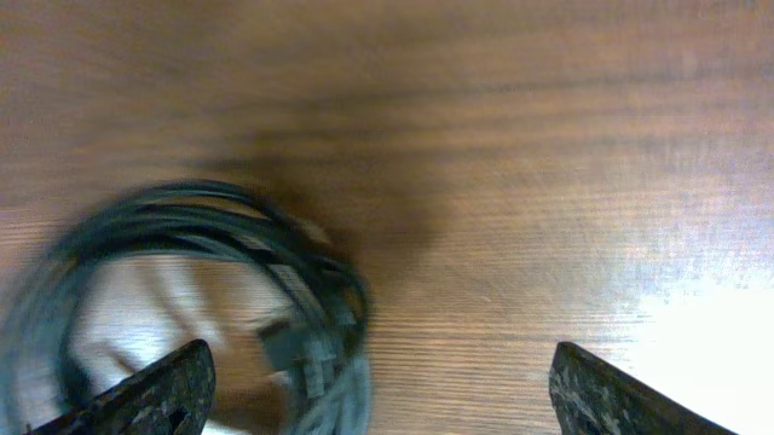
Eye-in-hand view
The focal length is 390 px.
(1) How far must the arm move sideways so the gripper is aligned with the blurred coil at <183, 278>?
[1] left: 94 millimetres [2] right: 94 millimetres
Solution: [1] left: 94 millimetres
(2) How far past the fingertips, in the pointing direction, is the blurred coil at <183, 278>?
[1] 270 millimetres [2] 82 millimetres [3] 182 millimetres [4] 122 millimetres
Solution: [2] 82 millimetres
